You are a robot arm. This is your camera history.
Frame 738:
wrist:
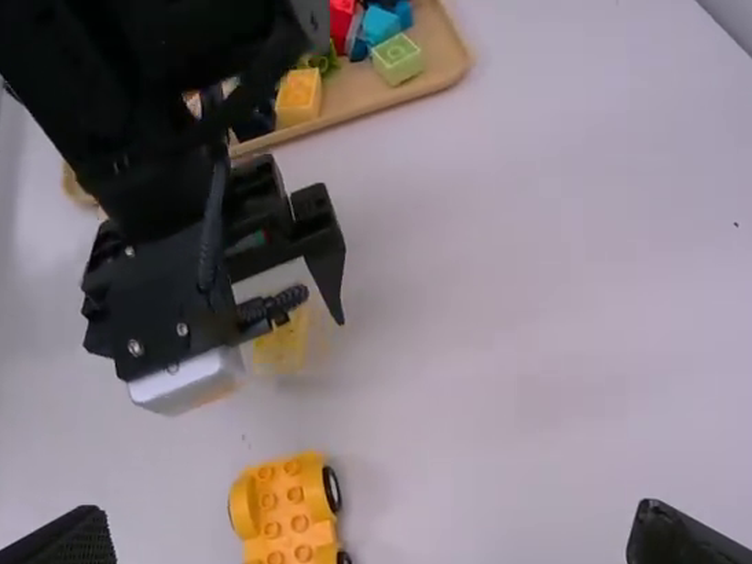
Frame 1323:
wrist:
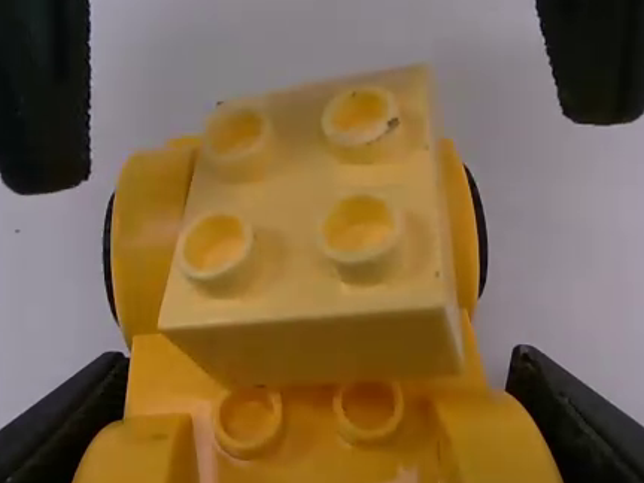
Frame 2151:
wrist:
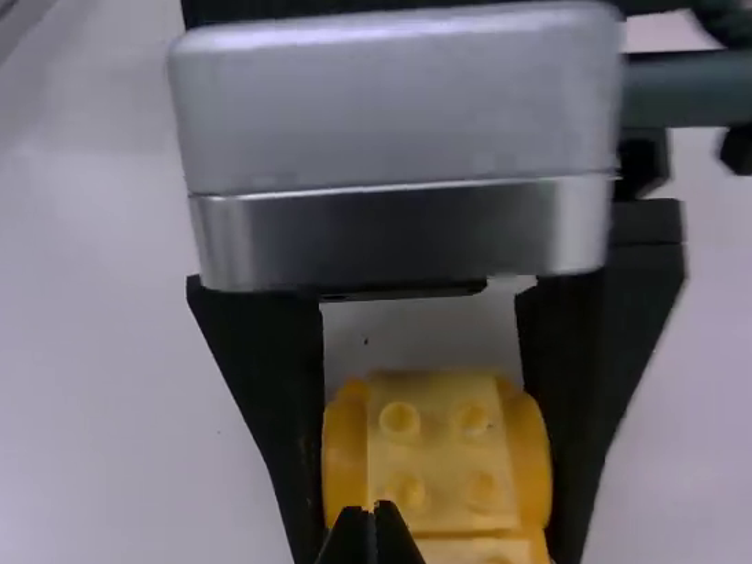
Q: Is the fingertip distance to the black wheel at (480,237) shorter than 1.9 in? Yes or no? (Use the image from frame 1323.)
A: Yes.
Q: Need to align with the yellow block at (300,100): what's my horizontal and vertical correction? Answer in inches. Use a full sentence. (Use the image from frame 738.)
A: Along its own axes, the gripper should go toward the yellow block at (300,100) by 2.2 in left and 2.1 in up.
